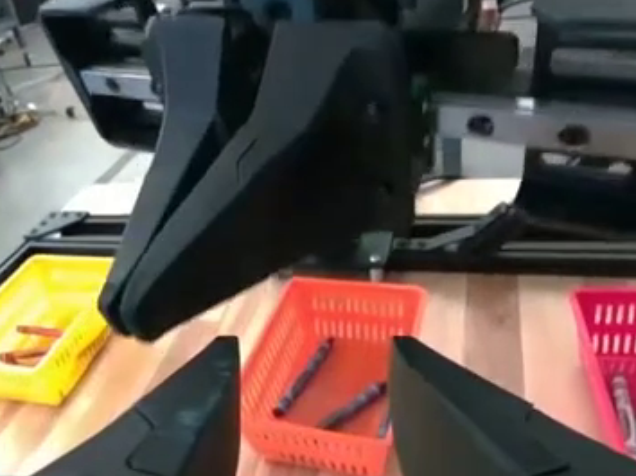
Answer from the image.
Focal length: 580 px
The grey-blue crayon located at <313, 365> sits 36cm from the gripper's fingertips.
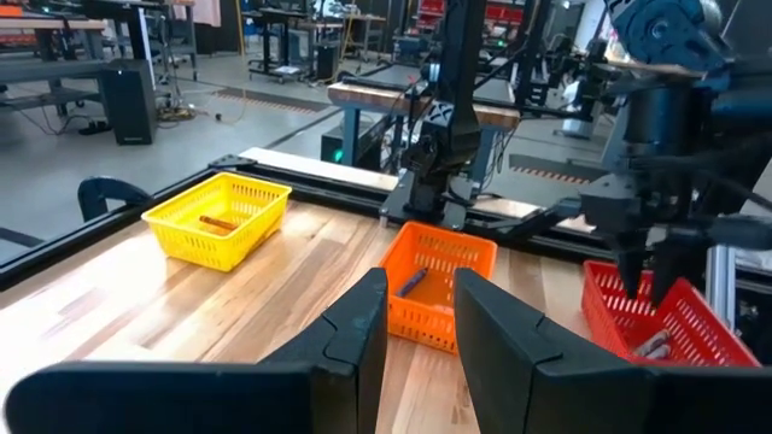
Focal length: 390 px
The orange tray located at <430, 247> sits 38cm from the gripper's fingertips.
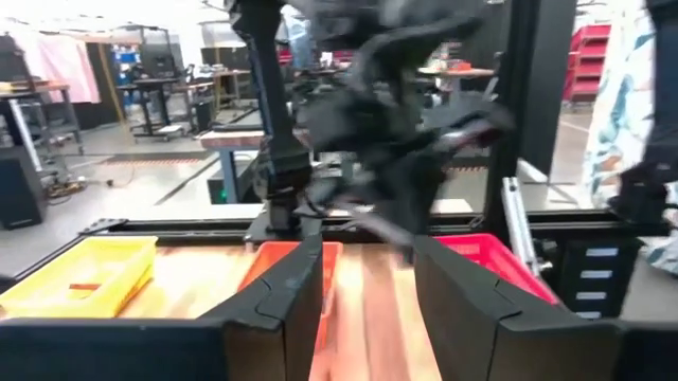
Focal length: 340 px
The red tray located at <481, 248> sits 42cm from the gripper's fingertips.
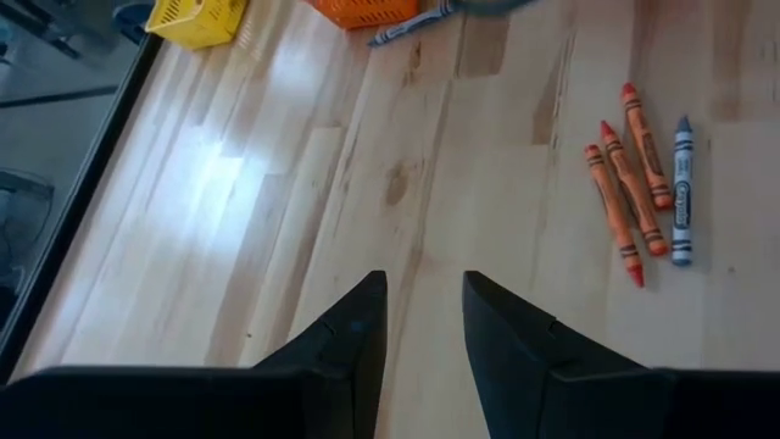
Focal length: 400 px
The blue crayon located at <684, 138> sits 21cm from the gripper's fingertips.
